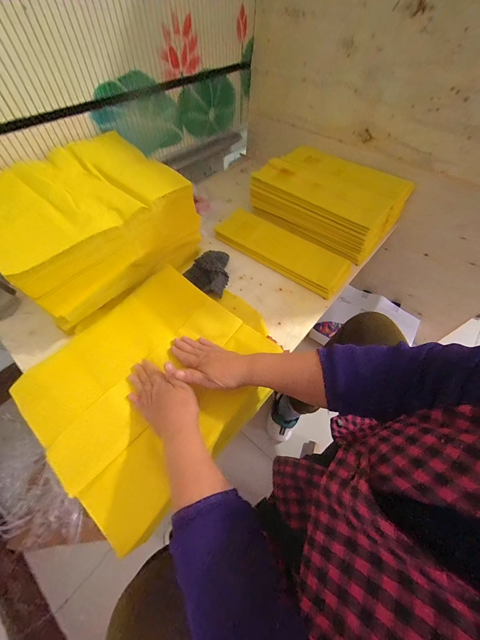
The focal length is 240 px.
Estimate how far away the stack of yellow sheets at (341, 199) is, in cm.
73.6
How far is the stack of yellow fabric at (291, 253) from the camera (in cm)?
66.3
